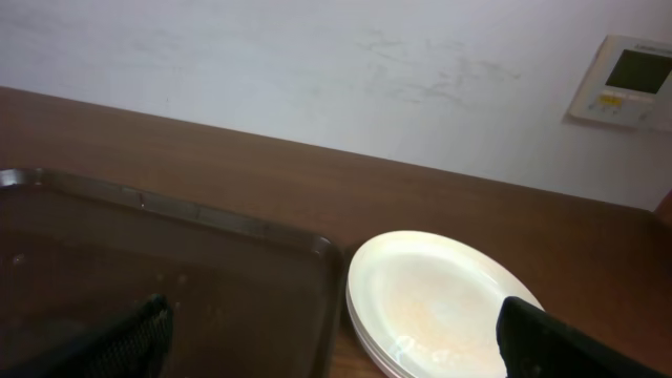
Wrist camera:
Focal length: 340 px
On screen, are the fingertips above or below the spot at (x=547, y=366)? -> above
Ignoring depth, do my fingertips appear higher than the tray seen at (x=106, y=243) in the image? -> no
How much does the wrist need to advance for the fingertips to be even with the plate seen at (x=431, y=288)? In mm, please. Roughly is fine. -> 203 millimeters
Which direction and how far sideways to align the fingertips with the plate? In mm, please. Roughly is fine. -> right by 99 millimeters
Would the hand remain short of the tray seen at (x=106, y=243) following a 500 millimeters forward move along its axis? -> no
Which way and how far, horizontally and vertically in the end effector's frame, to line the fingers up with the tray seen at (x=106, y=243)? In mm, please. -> left by 223 millimeters, down by 115 millimeters
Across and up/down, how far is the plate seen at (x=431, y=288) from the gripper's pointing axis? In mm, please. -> right by 99 millimeters, down by 167 millimeters
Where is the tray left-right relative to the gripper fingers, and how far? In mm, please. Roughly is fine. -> left by 223 millimeters
